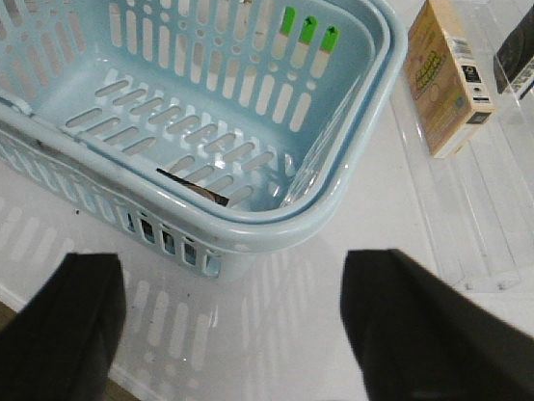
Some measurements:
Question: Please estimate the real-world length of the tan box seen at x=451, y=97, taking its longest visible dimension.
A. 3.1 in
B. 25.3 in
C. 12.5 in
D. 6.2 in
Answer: D. 6.2 in

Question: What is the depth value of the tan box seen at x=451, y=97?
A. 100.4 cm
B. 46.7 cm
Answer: B. 46.7 cm

